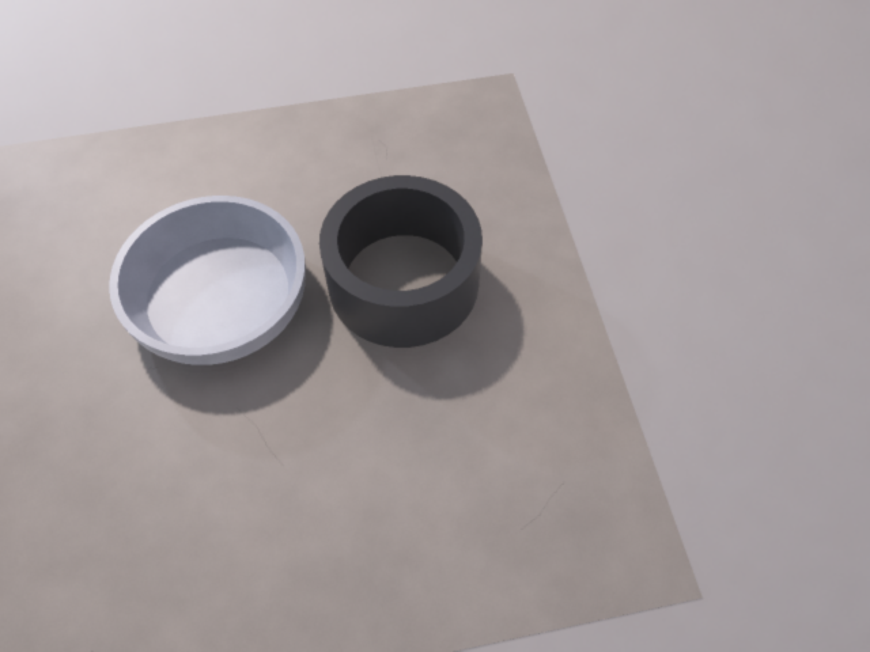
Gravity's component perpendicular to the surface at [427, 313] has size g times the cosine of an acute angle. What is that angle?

90°

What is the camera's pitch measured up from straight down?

31°

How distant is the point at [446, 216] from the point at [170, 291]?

18 cm

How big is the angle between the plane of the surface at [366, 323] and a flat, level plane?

90°

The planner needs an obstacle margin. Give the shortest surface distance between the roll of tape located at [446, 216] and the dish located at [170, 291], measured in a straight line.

1 cm

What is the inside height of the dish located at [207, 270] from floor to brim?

3 cm

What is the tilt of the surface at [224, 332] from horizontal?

0°

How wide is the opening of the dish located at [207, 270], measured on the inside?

11 cm

